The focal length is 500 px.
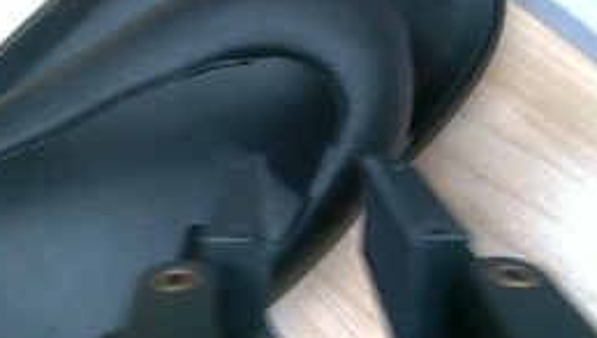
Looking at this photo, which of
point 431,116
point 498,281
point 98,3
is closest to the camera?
point 498,281

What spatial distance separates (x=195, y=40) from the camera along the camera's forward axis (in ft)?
0.313

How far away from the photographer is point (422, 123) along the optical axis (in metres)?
0.151

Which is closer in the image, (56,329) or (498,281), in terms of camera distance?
(498,281)

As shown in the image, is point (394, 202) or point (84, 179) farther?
point (84, 179)

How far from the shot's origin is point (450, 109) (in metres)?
0.156

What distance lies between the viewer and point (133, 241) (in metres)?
0.155

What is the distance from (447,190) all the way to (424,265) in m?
0.099

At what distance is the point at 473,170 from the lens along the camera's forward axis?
0.555 ft

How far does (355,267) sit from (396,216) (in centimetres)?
8.7

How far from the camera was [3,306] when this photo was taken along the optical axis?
0.157 m

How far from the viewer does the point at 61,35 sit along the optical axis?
0.554 ft

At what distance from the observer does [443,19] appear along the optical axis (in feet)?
0.515

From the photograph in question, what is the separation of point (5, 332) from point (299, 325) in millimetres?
93

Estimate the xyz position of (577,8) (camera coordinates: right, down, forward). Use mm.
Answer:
(93, -54, 170)

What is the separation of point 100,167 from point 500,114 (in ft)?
0.433

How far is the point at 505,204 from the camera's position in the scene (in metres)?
0.168

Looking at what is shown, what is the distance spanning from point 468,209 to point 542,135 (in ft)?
0.118

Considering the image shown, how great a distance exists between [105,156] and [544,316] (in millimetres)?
128

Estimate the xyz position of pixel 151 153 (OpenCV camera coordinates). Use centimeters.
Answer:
(-4.4, -0.5, 15.0)

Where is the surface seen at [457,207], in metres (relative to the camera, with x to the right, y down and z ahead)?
(0.052, 0.012, 0.167)

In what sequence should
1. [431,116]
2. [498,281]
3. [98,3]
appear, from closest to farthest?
[498,281] < [431,116] < [98,3]

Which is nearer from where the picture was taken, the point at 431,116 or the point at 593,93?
the point at 431,116
